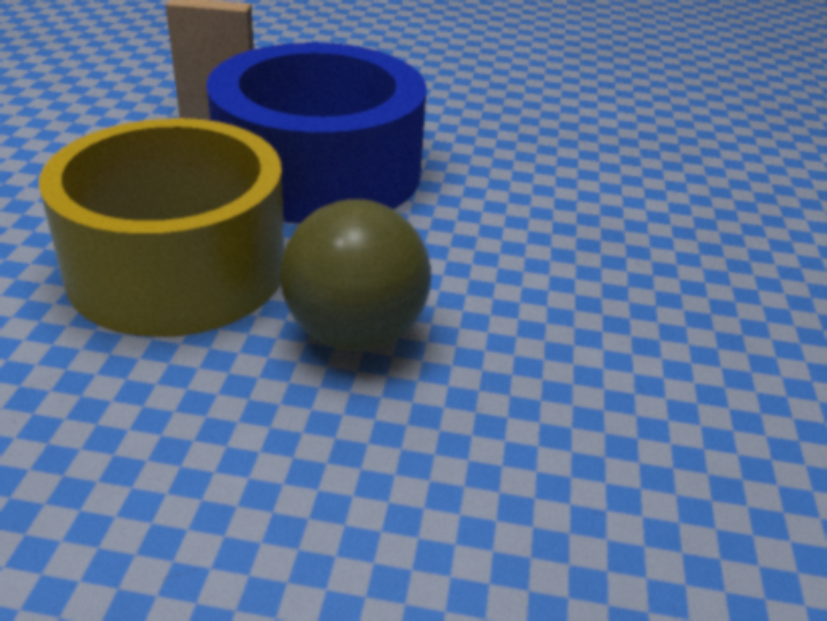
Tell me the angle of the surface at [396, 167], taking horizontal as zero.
approx. 90 degrees
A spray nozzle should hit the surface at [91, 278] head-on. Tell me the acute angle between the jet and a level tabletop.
approx. 0 degrees
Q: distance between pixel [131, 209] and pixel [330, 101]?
approx. 13.1 cm
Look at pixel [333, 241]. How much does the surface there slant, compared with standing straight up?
approx. 57 degrees
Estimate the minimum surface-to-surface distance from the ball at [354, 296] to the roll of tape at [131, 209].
approx. 1.3 cm
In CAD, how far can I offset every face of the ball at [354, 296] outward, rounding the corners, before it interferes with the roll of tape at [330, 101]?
approx. 5.2 cm
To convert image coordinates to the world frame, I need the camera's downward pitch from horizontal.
approx. 38 degrees
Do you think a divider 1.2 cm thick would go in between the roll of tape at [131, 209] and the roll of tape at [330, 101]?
no
